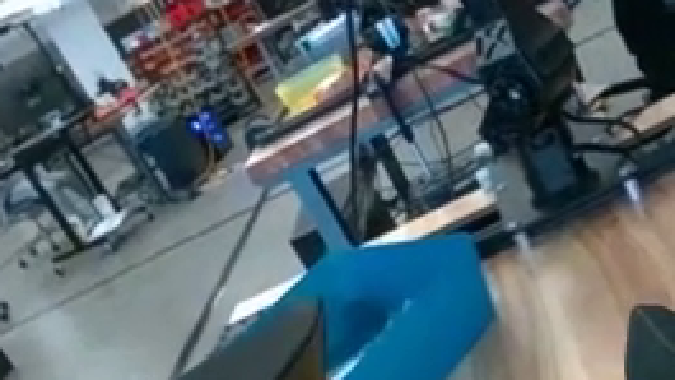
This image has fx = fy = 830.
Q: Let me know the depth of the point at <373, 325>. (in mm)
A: 746
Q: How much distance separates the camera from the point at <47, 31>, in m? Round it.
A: 5.52
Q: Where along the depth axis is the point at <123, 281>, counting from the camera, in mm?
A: 5179
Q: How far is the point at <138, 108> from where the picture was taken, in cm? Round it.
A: 567
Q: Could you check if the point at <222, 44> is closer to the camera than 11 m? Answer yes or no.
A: yes
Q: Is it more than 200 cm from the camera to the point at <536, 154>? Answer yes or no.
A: no
